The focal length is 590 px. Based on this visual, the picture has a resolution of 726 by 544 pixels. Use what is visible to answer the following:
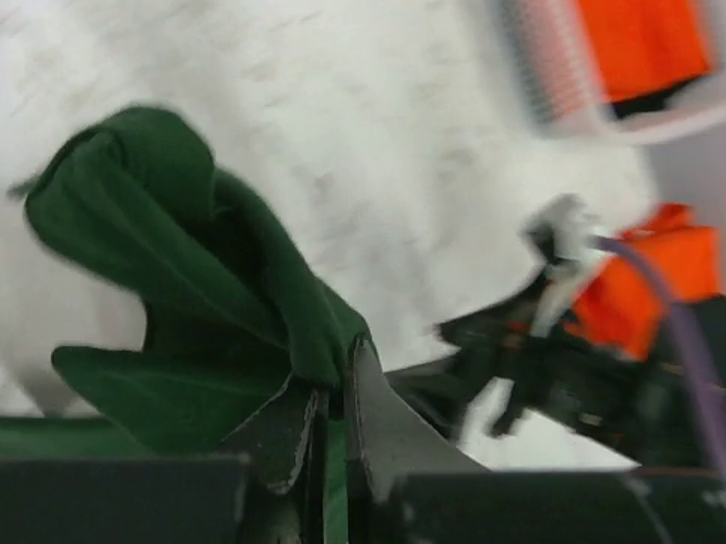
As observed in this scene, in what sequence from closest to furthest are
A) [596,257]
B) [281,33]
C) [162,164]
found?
[162,164]
[596,257]
[281,33]

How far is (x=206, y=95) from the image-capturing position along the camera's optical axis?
478 millimetres

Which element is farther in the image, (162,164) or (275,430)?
(162,164)

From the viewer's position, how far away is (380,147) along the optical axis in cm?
54.5

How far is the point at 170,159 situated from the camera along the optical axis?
6.37 inches

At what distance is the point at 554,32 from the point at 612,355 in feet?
1.073

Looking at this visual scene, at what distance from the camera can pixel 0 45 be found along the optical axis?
1.361 ft

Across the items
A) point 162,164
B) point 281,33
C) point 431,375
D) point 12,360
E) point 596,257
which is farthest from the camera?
point 281,33

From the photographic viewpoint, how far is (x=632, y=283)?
2.039 ft

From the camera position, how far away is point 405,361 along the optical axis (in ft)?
1.741

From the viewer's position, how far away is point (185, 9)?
1.570ft

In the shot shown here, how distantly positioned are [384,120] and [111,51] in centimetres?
24.0

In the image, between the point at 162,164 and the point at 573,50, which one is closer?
the point at 162,164

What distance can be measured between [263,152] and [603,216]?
1.287 feet

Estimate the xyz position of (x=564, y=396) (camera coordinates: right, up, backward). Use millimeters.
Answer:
(121, -75, -356)

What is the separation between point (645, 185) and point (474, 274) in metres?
0.278

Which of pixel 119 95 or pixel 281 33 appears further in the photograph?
pixel 281 33

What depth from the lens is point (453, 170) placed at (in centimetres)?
57.8

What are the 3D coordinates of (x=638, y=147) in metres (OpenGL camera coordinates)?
(0.325, 0.147, -0.702)

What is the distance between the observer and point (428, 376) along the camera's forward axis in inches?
14.58

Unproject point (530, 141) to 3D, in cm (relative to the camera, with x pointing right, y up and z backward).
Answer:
(17.6, 13.8, -62.7)

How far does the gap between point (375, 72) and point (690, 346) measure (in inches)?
15.02

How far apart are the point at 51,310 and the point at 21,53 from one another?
0.191 meters
